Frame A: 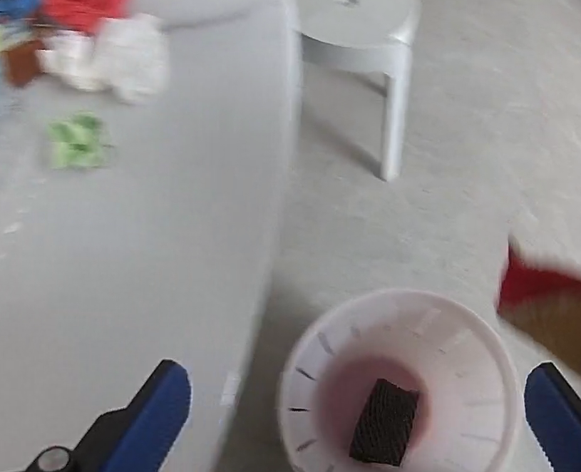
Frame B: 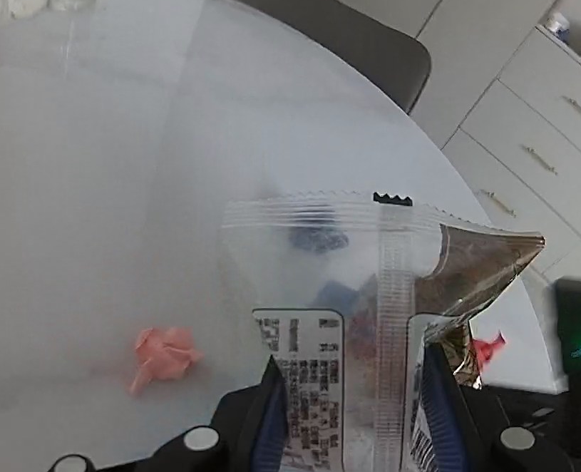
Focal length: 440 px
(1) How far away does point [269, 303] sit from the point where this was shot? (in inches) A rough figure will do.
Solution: 5
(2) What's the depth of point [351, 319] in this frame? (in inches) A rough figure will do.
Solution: 4
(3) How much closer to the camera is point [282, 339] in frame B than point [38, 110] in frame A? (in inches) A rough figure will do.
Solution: 7
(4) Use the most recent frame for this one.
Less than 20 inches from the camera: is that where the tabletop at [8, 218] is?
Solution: Yes
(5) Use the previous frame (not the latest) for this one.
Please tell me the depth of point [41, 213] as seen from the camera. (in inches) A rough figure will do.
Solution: 10
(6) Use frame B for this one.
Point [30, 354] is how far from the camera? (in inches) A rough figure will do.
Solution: 10
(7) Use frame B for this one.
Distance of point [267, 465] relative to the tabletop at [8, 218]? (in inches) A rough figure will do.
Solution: 13
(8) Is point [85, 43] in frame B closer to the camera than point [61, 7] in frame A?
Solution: No
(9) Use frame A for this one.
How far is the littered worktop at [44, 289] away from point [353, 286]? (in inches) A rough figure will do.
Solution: 32
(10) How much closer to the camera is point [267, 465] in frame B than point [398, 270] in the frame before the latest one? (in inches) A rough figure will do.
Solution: 36
